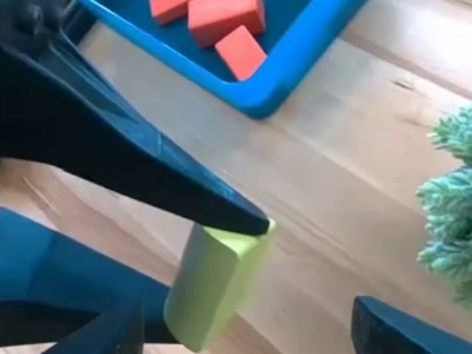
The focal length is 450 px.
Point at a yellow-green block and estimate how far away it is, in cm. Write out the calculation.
Location: (224, 253)
Opposite edges: (185, 345), (232, 233)
Span in the image = √((232 − 185)² + (345 − 233)²) = 121 px
Physical span ≈ 3.1 cm
Distance from the camera = focal length × physical span ÷ span in the image = 450 × 3.1 ÷ 121 = 11.5 cm
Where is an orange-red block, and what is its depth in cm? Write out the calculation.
Location: (239, 50)
Opposite edges: (227, 63), (257, 42)
Span in the image = √((257 − 227)² + (63 − 42)²) = 37 px
Physical span ≈ 2.9 cm
Distance from the camera = focal length × physical span ÷ span in the image = 450 × 2.9 ÷ 37 = 35.3 cm
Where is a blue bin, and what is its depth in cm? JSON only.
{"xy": [307, 22], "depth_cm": 31.6}
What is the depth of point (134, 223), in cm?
39.2
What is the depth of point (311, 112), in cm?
35.8
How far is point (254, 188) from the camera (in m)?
0.359
